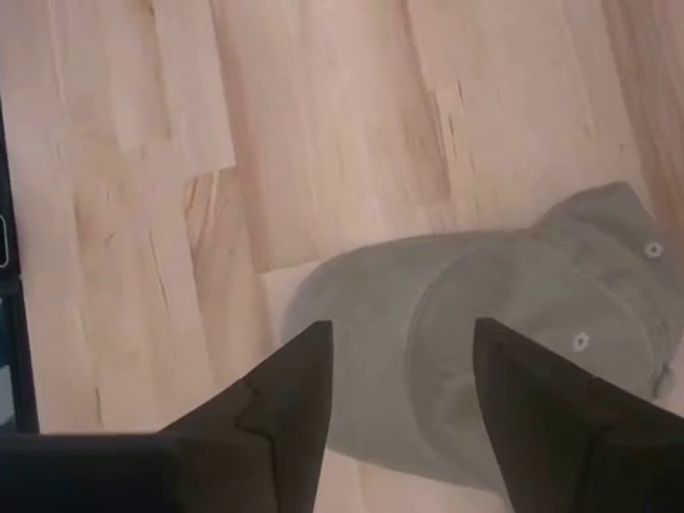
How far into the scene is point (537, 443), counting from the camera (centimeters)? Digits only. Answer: 7.4
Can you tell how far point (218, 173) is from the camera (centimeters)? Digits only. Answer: 33.4
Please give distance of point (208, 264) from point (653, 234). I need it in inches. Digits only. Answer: 10.7
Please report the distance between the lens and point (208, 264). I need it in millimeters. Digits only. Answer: 331
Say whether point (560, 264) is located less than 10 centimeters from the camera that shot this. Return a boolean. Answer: false
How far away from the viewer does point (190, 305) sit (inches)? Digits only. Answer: 13.1
